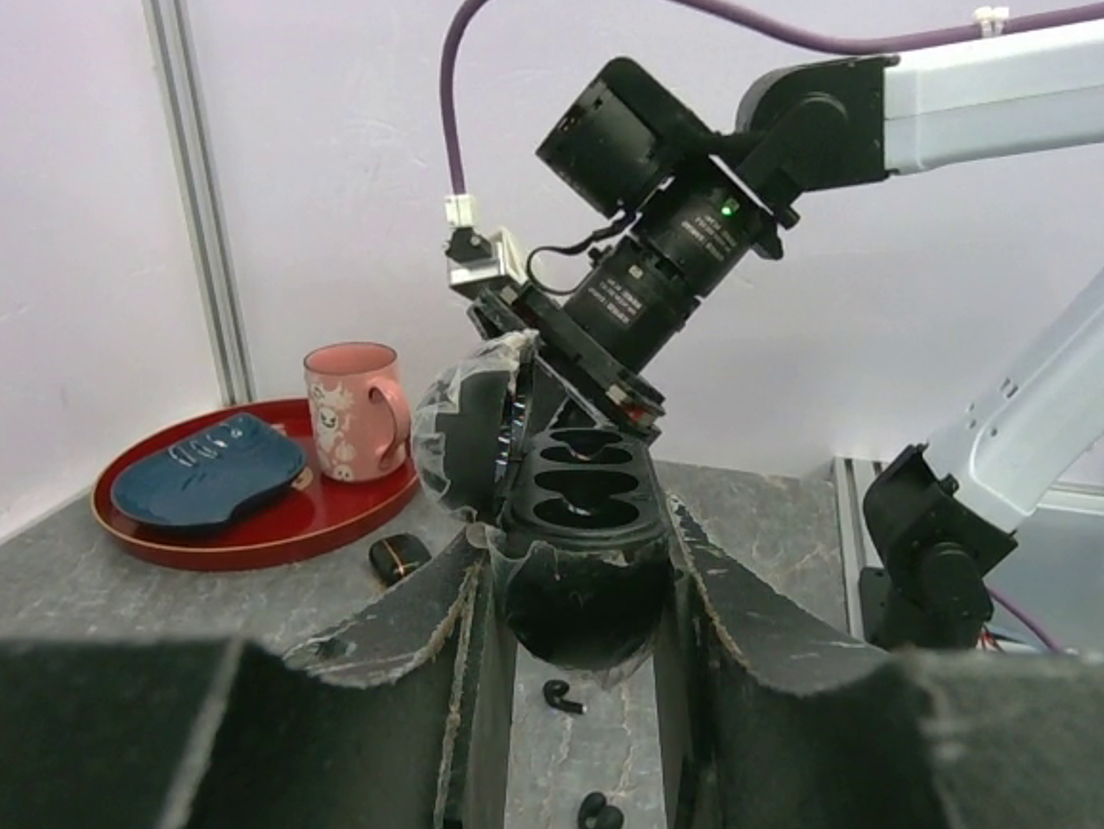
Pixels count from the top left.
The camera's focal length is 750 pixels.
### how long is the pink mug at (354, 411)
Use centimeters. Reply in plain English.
The maximum extent of the pink mug at (354, 411) is roughly 13.9cm.

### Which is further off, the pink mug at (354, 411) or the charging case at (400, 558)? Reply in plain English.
Between the charging case at (400, 558) and the pink mug at (354, 411), the one that lies farther from the camera is the pink mug.

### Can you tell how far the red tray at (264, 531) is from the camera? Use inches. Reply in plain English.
In this image, the depth of the red tray at (264, 531) is roughly 25.7in.

